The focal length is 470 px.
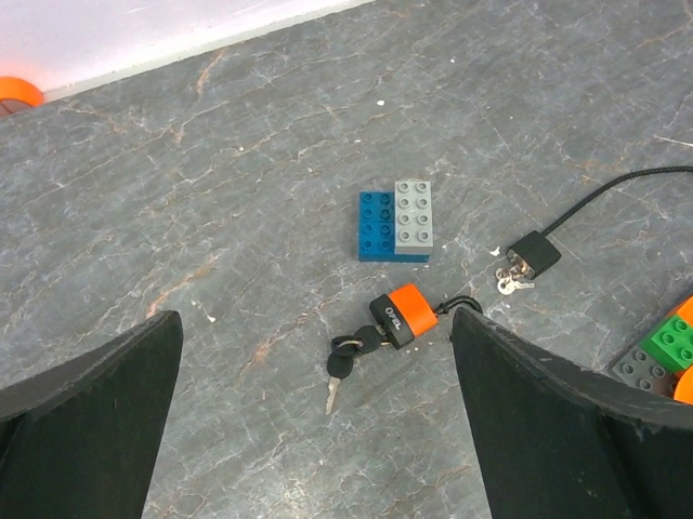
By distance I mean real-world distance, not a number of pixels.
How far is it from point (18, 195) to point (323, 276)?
0.344 metres

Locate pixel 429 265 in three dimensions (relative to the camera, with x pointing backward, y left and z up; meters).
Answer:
(-0.435, -0.075, -0.005)

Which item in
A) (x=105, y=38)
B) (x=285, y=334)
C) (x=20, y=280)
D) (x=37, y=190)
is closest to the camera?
(x=285, y=334)

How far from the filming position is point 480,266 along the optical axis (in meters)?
0.433

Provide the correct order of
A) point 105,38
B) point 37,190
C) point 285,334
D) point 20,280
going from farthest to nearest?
point 105,38
point 37,190
point 20,280
point 285,334

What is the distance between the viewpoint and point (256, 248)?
0.447m

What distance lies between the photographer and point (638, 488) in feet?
0.211

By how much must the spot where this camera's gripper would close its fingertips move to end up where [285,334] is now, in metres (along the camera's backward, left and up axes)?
(-0.266, 0.045, -0.048)

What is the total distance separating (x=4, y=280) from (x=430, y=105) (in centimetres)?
47.0

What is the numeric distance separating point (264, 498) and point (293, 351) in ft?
0.388

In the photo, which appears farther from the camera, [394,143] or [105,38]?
[105,38]

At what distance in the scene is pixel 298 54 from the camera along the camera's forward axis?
21.21 inches

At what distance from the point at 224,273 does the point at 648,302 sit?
37.7 centimetres

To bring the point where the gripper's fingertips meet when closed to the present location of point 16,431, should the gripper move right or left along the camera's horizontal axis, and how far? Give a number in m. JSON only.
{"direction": "left", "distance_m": 0.038}

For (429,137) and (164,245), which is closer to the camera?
(164,245)

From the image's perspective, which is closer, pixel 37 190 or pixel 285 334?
pixel 285 334

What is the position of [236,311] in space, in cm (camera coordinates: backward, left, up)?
(-42.4, 10.1, -4.8)

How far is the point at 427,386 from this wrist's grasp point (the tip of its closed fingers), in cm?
27.2

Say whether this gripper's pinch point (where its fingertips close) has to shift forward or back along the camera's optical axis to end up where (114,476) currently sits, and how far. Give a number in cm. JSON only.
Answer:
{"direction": "back", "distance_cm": 5.2}

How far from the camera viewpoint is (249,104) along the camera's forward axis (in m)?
0.514

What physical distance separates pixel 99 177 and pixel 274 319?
0.253m

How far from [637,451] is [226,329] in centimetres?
38.5

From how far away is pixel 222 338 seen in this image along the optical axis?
1.361 ft

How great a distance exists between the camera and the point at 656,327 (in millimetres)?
388

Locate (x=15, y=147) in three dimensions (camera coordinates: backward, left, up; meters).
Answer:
(-0.505, 0.374, 0.127)

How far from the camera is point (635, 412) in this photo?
0.239 feet

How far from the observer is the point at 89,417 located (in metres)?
0.086
